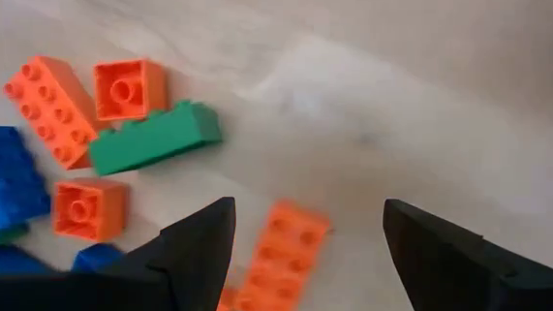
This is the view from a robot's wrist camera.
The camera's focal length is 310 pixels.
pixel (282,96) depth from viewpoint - 17.9 cm
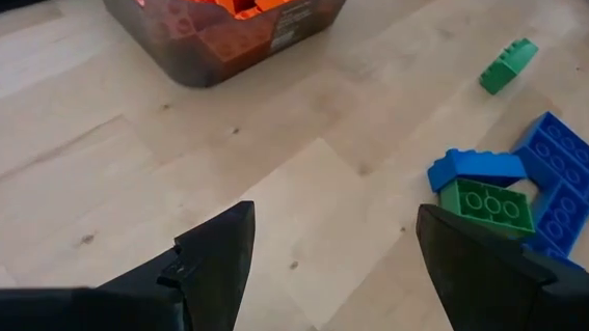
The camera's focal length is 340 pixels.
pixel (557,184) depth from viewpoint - 26.8 cm
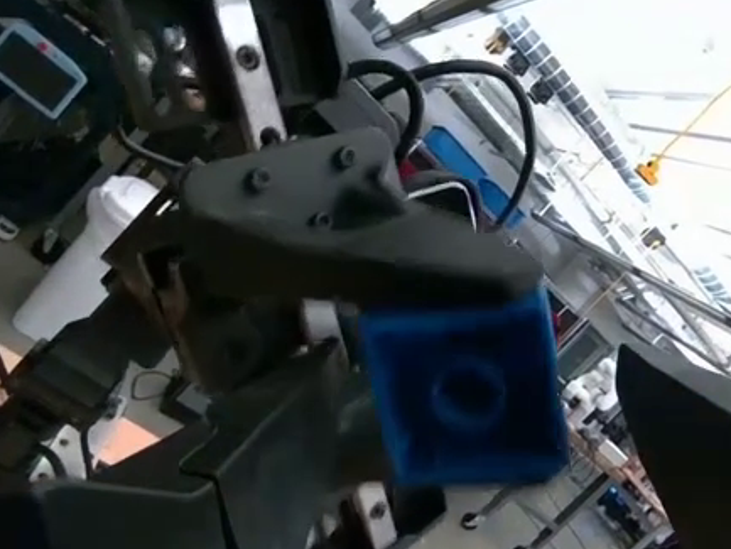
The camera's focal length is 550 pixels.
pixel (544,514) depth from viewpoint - 382.1 cm
